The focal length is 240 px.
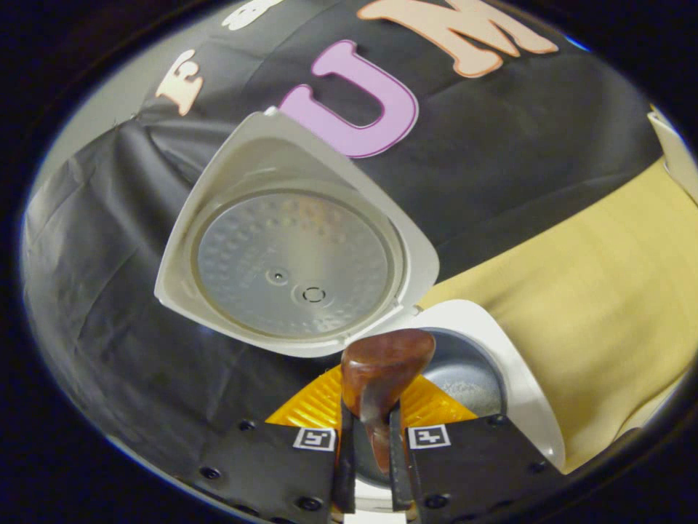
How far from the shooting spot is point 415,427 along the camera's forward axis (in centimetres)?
6.9

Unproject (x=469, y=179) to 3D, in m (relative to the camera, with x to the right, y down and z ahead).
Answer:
(0.270, -0.218, 0.452)

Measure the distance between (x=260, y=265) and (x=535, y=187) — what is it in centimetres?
59.1

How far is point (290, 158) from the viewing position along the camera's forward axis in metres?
0.131

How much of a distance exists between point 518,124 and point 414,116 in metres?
0.231

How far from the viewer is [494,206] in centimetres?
47.5

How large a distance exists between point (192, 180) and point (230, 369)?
60.7 cm

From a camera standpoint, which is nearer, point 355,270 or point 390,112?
point 355,270

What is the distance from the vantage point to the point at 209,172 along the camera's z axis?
0.402 feet

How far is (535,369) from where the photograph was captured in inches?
8.24

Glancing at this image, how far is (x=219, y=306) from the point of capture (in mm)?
196

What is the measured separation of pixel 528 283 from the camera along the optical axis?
314mm

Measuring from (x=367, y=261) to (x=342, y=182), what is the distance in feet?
0.245

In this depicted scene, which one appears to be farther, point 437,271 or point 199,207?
point 437,271

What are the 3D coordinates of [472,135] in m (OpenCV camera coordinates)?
(0.254, -0.308, 0.374)

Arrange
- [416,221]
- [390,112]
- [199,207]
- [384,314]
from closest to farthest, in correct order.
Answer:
[199,207] → [384,314] → [390,112] → [416,221]

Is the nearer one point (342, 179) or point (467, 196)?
point (342, 179)

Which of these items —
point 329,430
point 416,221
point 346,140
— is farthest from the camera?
point 416,221

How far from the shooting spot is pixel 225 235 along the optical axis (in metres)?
0.155

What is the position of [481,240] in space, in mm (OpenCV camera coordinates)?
(353, -68, 551)

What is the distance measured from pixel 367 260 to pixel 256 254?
0.088 metres

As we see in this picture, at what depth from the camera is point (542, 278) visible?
0.294 metres

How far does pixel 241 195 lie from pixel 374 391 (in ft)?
0.498
